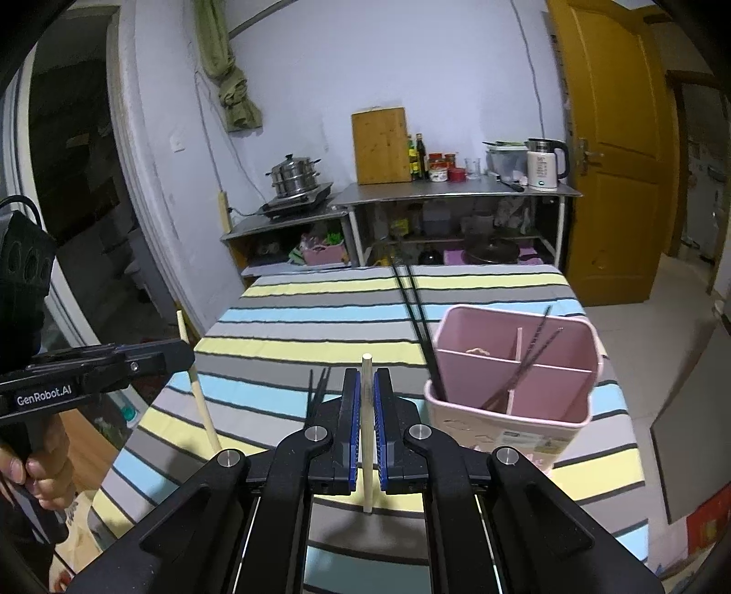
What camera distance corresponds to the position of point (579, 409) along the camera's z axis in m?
0.178

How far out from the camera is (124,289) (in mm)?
2520

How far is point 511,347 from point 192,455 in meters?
0.435

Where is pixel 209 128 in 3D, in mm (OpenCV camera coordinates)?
(-871, -1007, 1177)

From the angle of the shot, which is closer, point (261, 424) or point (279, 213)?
point (261, 424)

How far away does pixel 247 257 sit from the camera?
1559mm

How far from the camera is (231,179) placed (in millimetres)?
1419

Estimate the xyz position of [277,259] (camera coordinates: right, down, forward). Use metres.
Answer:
(-0.483, -0.264, 1.520)

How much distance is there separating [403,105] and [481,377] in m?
1.572

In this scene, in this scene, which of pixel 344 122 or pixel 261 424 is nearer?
pixel 261 424

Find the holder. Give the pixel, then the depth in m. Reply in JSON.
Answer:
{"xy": [512, 389], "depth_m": 0.210}

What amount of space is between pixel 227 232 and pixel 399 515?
1.547 meters

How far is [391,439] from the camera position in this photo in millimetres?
78

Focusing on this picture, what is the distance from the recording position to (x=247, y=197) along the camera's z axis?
158.7 centimetres

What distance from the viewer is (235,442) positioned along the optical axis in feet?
1.066

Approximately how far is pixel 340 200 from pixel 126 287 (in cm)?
305.4

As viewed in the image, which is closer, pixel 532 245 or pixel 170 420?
pixel 170 420

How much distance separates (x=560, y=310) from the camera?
40.9 centimetres
